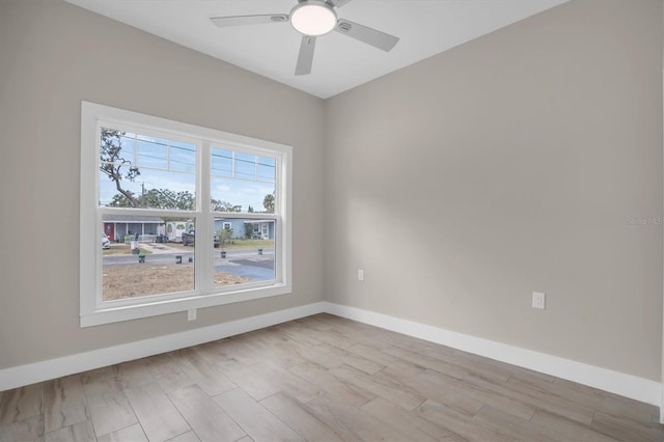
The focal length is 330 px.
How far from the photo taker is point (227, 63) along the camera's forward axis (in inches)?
134

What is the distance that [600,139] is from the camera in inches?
92.0

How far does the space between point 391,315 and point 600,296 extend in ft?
6.03

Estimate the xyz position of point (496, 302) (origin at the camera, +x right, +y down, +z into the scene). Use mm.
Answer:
(1396, 691, 2820)

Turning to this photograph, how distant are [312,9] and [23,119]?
2.15m

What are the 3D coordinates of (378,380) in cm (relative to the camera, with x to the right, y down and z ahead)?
(34, 117, 244)

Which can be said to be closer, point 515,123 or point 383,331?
point 515,123

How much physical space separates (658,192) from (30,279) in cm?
428

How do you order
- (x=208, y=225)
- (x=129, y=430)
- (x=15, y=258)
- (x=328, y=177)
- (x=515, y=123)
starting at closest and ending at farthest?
1. (x=129, y=430)
2. (x=15, y=258)
3. (x=515, y=123)
4. (x=208, y=225)
5. (x=328, y=177)

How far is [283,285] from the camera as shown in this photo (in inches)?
154

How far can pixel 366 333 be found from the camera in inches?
137

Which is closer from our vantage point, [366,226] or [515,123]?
[515,123]

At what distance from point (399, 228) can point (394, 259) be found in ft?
1.13

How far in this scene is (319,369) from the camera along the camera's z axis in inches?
103

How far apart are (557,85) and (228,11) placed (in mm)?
2589

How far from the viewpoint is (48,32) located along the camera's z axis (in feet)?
7.95

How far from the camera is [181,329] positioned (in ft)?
10.1

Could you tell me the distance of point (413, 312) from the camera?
340cm

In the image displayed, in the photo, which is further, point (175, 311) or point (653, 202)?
point (175, 311)

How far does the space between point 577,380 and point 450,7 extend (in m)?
2.91

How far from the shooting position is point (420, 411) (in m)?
2.05

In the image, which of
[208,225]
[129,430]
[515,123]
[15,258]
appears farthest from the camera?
[208,225]

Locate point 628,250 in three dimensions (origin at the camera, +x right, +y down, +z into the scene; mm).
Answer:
(1991, 199, 2232)
